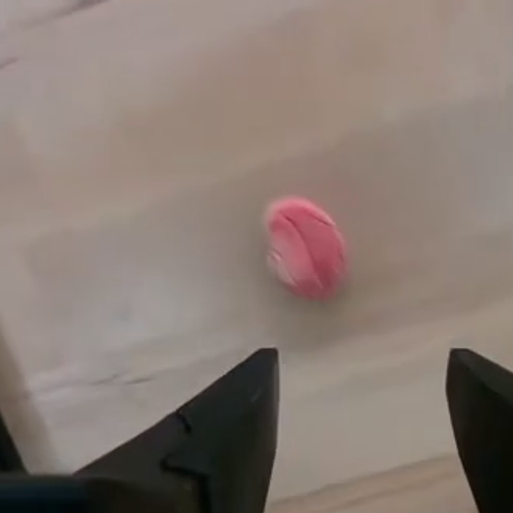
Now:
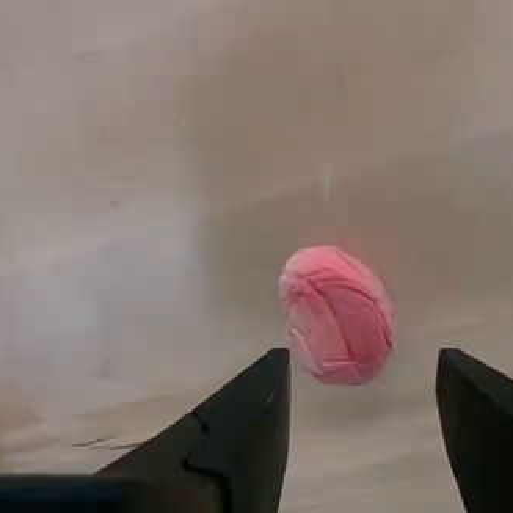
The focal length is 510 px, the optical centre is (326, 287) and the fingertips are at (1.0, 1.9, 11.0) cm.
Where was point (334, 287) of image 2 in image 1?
[304, 219]
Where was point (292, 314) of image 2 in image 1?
[272, 240]
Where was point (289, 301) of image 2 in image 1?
[270, 228]
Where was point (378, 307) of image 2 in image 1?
[334, 232]
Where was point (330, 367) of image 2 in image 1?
[300, 280]
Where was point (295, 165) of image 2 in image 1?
[271, 143]
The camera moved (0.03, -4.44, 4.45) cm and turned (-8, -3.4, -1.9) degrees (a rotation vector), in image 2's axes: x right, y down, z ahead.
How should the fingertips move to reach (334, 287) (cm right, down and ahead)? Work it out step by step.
Match in image 1: (304, 219)
Lens distortion: small
Corrected for the turn = (304, 219) rotated by (8, 3.4, 1.9) degrees = (338, 145)
Disparity in y = 145 − 287 = -142 px
Pixels from centre = 145 − 287 = -142 px
Depth = (focal length × move down − pixels from centre × move ahead) / disparity = (510 × (-4.44) − (-142) × 4.45) / (-142) = (-2264.4 − (-631.9)) / (-142) = -1632.5 / (-142) = 11.5 cm
Right of the camera = (x − centre x) × depth / focal length = (334 − 326) × 11.5 / 510 = 0.2 cm
Down from the camera = (y − centre y) × depth / focal length = (287 − 287) × 11.5 / 510 = 0.0 cm
From the fingertips = (right, down, depth) − fingertips = (0.2, 0.0, 11.5) − (1.0, 1.9, 11.0) = (-0.8, -1.9, 0.5) cm
Would the fingertips close on that exact spot? maybe
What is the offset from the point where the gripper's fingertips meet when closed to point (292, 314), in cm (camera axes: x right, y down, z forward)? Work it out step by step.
Match in image 1: (272, 240)
Lens distortion: small
Corrected for the turn = (272, 240) rotated by (8, 3.4, 1.9) degrees = (304, 166)
Disparity in y = 166 − 314 = -148 px
Pixels from centre = 166 − 287 = -121 px
Depth = (focal length × move down − pixels from centre × move ahead) / disparity = (510 × (-4.44) − (-121) × 4.45) / (-148) = (-2264.4 − (-538.45)) / (-148) = -1725.95 / (-148) = 11.7 cm
Right of the camera = (x − centre x) × depth / focal length = (292 − 326) × 11.7 / 510 = -0.8 cm
Down from the camera = (y − centre y) × depth / focal length = (314 − 287) × 11.7 / 510 = 0.6 cm
From the fingertips = (right, down, depth) − fingertips = (-0.8, 0.6, 11.7) − (1.0, 1.9, 11.0) = (-1.8, -1.3, 0.7) cm
Would the fingertips close on that exact spot? maybe
